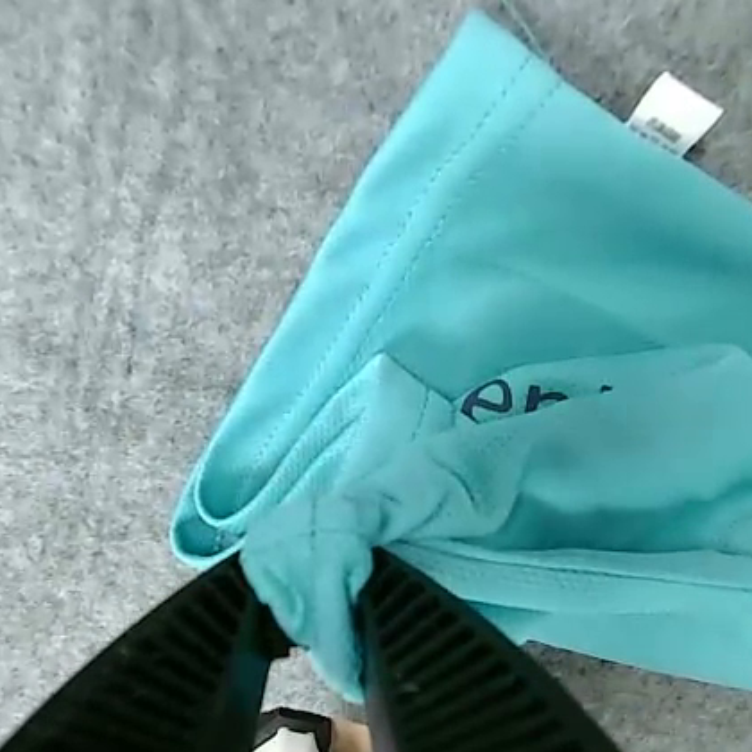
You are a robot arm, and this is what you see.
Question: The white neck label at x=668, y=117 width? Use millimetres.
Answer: approx. 13mm

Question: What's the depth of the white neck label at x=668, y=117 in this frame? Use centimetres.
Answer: approx. 14.4cm

